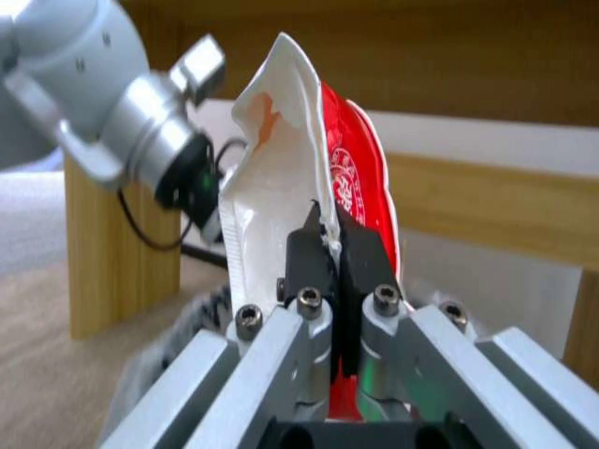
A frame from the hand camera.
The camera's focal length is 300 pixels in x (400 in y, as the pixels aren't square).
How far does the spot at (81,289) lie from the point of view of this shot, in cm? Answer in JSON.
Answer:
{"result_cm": 82.6}
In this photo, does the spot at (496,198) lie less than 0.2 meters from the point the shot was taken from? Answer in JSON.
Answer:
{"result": false}
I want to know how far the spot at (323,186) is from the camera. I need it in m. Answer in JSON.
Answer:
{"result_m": 0.130}
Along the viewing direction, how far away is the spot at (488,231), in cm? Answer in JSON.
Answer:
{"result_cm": 43.8}
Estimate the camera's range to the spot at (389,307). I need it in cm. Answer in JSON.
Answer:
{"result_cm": 9.2}
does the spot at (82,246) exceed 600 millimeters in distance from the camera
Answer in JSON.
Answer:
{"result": true}
